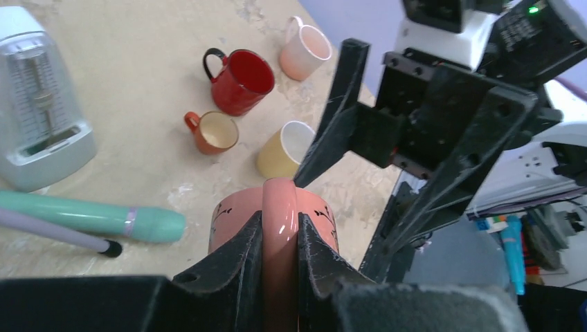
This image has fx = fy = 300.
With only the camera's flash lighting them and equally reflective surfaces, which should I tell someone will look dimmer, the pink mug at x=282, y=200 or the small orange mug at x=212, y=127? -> the small orange mug
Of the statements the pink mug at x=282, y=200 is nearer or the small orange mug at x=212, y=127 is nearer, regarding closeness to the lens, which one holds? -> the pink mug is nearer
